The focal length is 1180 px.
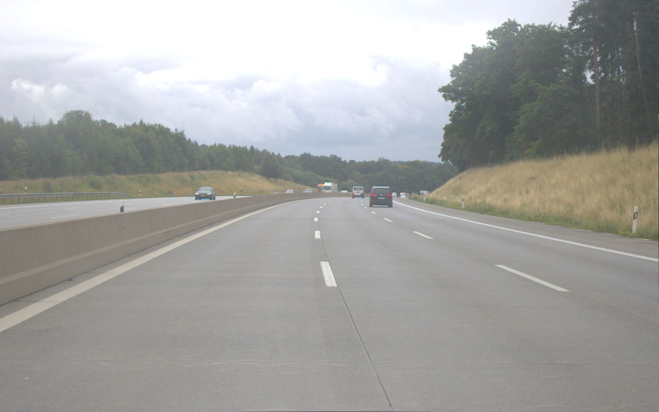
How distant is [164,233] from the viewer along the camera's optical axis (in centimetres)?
3019

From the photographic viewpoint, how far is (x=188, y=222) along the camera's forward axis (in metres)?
36.2

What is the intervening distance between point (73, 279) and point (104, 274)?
1.35 metres

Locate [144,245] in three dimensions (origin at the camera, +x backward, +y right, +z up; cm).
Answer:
(-2638, -410, -98)

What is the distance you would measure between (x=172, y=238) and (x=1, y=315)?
17869 millimetres

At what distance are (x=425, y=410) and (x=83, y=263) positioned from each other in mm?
12160

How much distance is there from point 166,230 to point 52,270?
45.5 ft

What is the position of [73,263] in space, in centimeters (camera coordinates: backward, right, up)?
(-1856, -400, -96)

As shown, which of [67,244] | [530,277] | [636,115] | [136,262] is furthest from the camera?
[636,115]

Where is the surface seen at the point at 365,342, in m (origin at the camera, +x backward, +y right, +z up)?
(-11.65, 0.37, -1.38)

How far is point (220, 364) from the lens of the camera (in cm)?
1001

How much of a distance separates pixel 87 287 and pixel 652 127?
27.8 metres

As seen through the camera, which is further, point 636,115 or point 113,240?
point 636,115

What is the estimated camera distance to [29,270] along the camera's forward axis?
52.5 ft

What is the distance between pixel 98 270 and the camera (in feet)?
67.7

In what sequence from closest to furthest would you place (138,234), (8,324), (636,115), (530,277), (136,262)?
(8,324) < (530,277) < (136,262) < (138,234) < (636,115)

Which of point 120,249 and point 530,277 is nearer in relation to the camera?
point 530,277

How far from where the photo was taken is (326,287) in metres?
17.7

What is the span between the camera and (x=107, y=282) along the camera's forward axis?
59.2 feet

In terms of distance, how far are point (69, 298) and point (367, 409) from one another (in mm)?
8288

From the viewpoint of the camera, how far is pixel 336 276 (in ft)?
64.6

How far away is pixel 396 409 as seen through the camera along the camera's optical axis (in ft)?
26.7

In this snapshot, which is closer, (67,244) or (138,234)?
(67,244)
